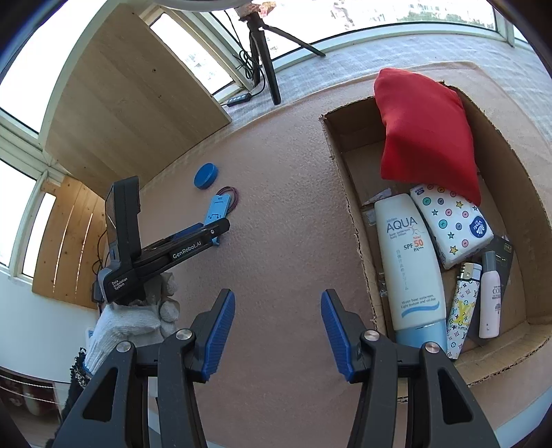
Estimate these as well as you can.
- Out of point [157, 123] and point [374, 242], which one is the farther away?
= point [157, 123]
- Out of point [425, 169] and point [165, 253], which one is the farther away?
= point [165, 253]
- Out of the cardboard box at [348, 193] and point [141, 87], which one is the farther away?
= point [141, 87]
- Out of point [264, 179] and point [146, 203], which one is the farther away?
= point [146, 203]
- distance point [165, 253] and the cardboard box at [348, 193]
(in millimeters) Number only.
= 169
